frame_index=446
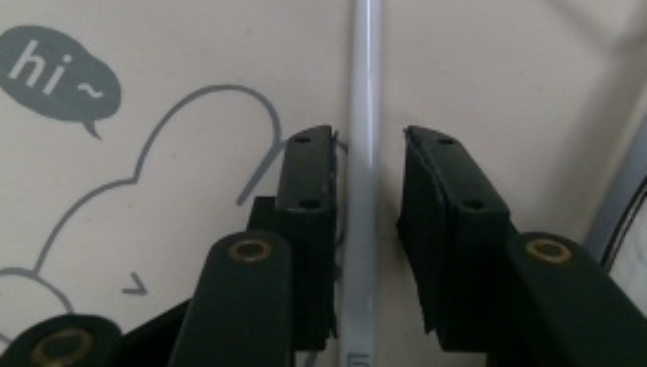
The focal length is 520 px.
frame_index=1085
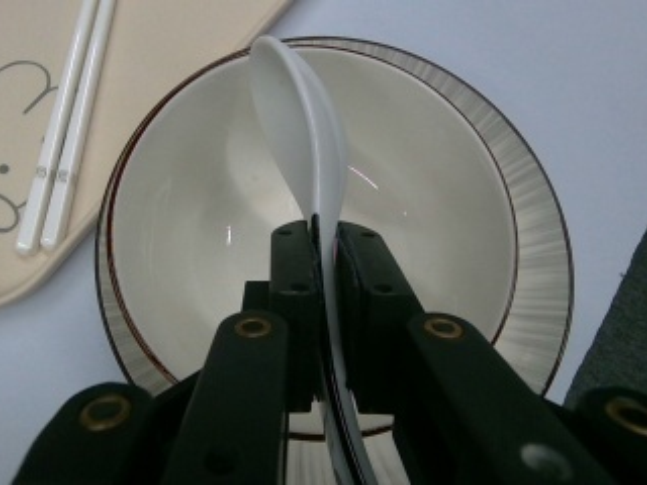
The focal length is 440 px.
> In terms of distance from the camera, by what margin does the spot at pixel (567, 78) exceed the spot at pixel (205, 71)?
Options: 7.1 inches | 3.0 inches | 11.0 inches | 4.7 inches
4.7 inches
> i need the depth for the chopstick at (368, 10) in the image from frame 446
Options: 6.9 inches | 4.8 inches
4.8 inches
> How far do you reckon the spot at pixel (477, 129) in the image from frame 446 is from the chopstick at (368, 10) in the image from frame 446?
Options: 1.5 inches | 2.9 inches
1.5 inches
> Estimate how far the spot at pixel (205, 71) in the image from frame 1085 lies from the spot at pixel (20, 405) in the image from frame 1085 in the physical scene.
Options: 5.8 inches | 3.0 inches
5.8 inches
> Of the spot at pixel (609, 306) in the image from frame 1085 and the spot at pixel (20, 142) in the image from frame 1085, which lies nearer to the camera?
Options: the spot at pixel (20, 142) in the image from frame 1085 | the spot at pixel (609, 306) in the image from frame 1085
the spot at pixel (20, 142) in the image from frame 1085
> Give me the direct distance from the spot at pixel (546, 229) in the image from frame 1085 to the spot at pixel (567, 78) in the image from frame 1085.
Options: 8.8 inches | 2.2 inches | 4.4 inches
4.4 inches
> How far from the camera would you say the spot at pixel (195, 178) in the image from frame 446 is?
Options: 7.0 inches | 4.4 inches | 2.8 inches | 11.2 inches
4.4 inches
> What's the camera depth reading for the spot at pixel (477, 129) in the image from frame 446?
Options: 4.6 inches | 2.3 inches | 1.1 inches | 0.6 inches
4.6 inches
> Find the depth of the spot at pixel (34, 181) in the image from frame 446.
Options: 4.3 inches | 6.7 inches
4.3 inches
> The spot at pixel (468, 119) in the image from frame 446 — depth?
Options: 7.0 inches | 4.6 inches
4.6 inches
